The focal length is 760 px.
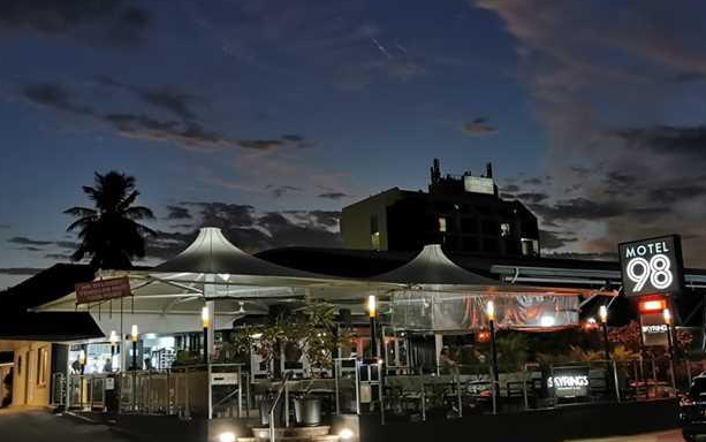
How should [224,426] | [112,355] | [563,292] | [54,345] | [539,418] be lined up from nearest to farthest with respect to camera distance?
[224,426] → [539,418] → [563,292] → [112,355] → [54,345]

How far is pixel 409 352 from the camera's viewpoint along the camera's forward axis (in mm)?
22083

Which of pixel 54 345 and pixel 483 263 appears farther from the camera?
pixel 483 263

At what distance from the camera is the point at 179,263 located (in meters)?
15.8

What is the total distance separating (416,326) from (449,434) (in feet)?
16.0

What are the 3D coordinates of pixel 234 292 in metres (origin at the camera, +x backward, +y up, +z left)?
(-19.77, -1.89, 3.11)

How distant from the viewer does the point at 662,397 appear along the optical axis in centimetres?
1979

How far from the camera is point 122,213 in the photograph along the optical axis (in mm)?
47570

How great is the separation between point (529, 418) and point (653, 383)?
6.31m

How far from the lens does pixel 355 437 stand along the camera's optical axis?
13111 mm

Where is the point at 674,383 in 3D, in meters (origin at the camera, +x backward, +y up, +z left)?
(-20.31, -4.39, -8.65)

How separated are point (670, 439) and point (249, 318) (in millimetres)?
13148

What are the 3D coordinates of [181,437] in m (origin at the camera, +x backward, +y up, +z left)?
(-14.22, -4.10, 3.24)

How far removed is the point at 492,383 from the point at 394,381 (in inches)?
89.1

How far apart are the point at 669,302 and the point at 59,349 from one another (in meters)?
21.8

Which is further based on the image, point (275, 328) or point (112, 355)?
point (112, 355)

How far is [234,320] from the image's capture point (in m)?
26.8

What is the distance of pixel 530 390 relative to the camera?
17291 millimetres

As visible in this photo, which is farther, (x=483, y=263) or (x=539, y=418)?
(x=483, y=263)

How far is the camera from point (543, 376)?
1711cm

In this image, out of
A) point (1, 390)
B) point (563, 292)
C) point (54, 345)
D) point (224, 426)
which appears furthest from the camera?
point (1, 390)

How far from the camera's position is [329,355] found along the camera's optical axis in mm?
14515

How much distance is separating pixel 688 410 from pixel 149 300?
13632mm
